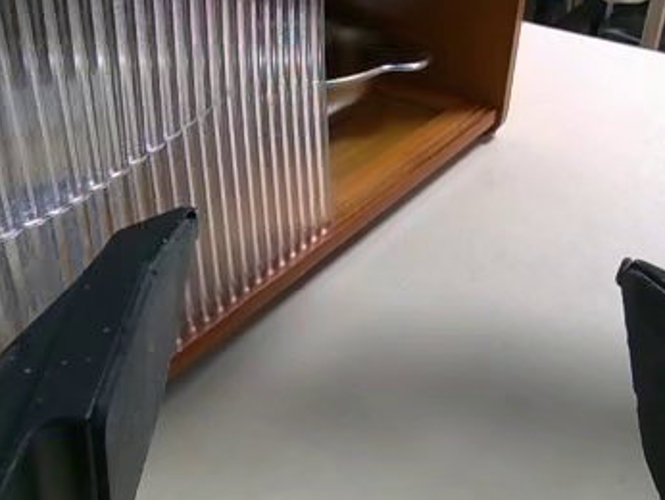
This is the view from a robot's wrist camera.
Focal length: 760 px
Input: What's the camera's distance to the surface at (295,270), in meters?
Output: 0.331
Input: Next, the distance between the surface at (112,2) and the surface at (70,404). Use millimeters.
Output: 163
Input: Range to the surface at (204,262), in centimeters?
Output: 27.9
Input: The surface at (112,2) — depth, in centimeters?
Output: 20.5
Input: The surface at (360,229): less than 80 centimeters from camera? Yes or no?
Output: Yes
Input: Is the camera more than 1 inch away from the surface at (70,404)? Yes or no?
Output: Yes
